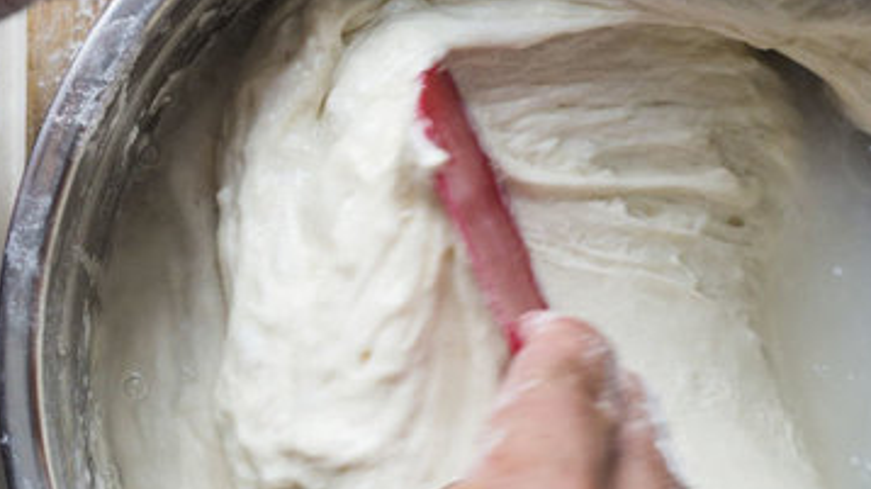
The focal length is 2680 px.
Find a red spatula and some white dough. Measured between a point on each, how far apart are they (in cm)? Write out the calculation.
Red spatula: pixel (478, 205), depth: about 66.2 cm
White dough: pixel (660, 271), depth: about 70.3 cm
Gap across the image: about 4.8 cm
Depth gap = 70.3 - 66.2 = 4.1 cm
Straight-line distance = sqrt(gap across the image^2 + depth gap^2) = sqrt(4.8^2 + 4.1^2) = 6.3 cm
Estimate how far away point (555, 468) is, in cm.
53.2
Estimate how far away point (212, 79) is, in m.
0.669
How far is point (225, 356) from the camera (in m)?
0.669
